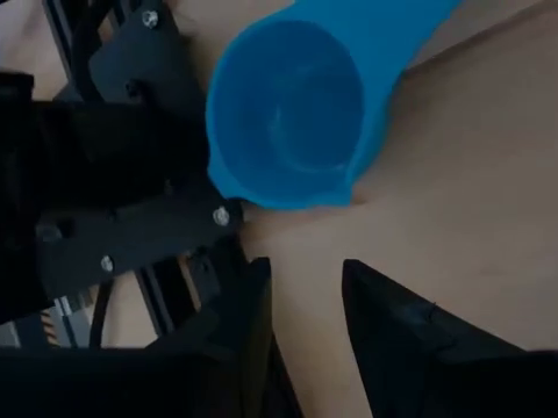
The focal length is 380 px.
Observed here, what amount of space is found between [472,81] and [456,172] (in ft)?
0.12

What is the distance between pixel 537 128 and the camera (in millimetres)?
136

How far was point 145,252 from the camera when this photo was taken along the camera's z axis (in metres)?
0.23

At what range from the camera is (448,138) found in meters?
0.15

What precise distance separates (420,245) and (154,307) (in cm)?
16.5

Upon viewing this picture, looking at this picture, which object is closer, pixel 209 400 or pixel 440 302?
pixel 209 400

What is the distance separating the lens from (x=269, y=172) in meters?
0.17

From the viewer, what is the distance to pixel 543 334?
0.15 m

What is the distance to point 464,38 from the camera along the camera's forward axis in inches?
5.67

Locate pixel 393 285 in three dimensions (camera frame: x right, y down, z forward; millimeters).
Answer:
(26, 18, 87)

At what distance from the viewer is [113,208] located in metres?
0.19

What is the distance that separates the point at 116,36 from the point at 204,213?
0.359ft

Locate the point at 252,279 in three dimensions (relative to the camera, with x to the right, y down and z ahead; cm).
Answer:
(-0.6, 1.6, 8.7)

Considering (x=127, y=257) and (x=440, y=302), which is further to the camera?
(x=127, y=257)

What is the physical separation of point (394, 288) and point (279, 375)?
0.15 m

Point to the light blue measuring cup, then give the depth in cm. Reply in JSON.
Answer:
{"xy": [293, 110], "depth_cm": 16.9}

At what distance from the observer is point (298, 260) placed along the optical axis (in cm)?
20.3

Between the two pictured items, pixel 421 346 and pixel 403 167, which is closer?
pixel 421 346
